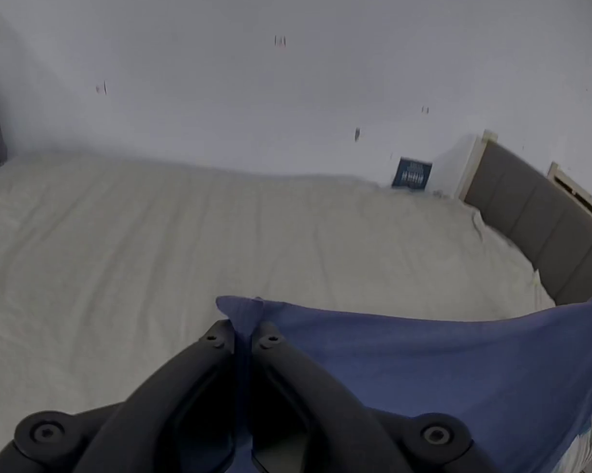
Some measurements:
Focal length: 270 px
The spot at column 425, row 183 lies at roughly 1.151 m from the camera.
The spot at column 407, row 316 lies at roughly 0.548 m from the camera.
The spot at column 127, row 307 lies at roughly 0.412 m from the camera.
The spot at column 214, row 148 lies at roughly 0.932 m from the camera.
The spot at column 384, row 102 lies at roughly 0.911 m from the camera.
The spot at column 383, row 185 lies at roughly 1.123 m from the camera.
